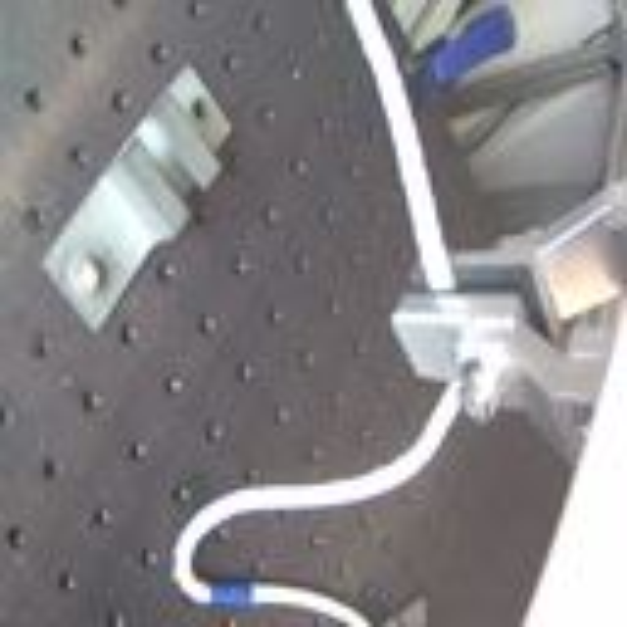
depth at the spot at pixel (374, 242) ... 27.5 centimeters
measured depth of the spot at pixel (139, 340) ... 19.6 centimeters
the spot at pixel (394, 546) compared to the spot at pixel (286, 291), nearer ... the spot at pixel (286, 291)
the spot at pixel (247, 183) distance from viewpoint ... 22.7 centimeters
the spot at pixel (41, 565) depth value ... 17.0 centimeters
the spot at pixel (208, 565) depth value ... 21.3 centimeters
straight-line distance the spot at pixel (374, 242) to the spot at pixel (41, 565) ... 20.0 centimeters
